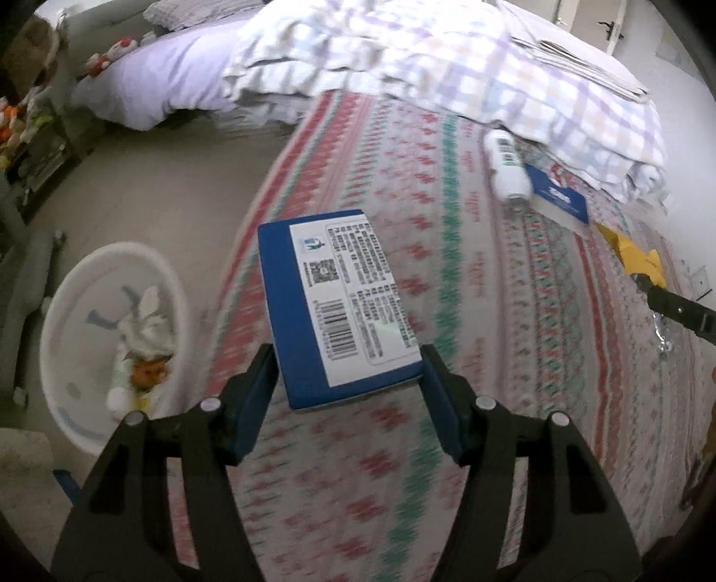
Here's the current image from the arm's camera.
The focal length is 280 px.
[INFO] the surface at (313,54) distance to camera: 25 cm
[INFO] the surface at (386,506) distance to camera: 11 cm
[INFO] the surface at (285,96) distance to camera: 35 cm
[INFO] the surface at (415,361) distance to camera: 10 cm
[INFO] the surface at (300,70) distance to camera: 28 cm
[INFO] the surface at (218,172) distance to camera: 67 cm
